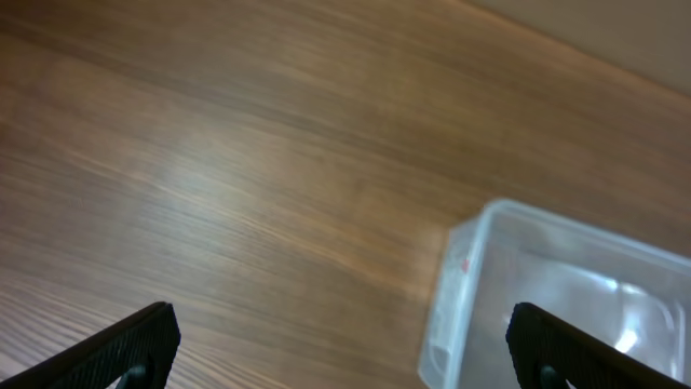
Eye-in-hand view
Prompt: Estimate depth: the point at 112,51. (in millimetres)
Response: 390 millimetres

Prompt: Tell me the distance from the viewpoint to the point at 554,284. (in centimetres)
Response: 39.0 centimetres

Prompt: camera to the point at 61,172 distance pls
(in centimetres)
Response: 35.4 centimetres

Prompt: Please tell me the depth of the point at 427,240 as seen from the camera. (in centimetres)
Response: 38.4 centimetres

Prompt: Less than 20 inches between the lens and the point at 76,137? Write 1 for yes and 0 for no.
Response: 1

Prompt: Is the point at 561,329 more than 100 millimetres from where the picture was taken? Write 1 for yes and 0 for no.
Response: 0

